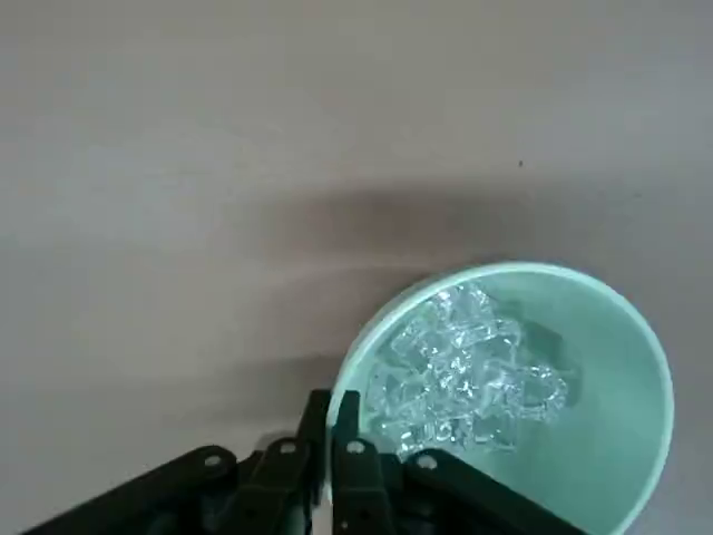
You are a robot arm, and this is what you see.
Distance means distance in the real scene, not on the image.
Q1. Now find how far the spot at pixel (214,155) is from the spot at pixel (391,57). A rough figure will do.
A1. The real-world distance between the spot at pixel (391,57) and the spot at pixel (214,155) is approximately 86 millimetres.

Q2. So how far away from us is the spot at pixel (269,240) in this picture? A rough figure will do.
A2. The scene depth at the spot at pixel (269,240) is 192 millimetres.

Q3. does the spot at pixel (516,32) sit further than 300 millimetres away from the lens
True or false?
A3. False

Q4. how far between the spot at pixel (531,245) and the spot at pixel (269,240)
A rough figure will do.
A4. The actual distance between the spot at pixel (531,245) and the spot at pixel (269,240) is close to 120 millimetres.

